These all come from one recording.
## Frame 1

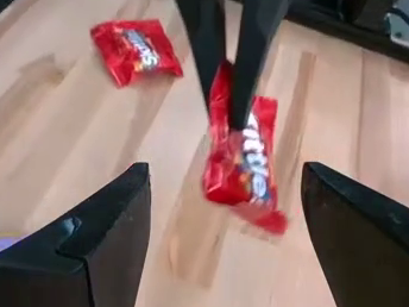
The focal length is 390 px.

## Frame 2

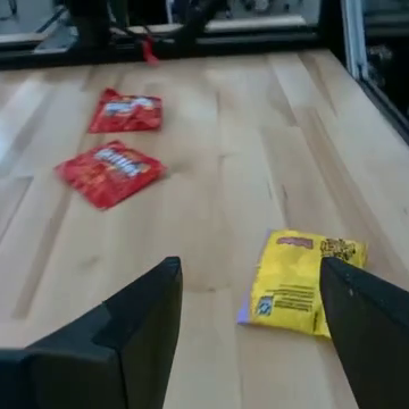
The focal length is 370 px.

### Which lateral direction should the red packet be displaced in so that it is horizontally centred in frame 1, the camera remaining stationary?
Right

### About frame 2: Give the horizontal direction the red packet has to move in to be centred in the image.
Right

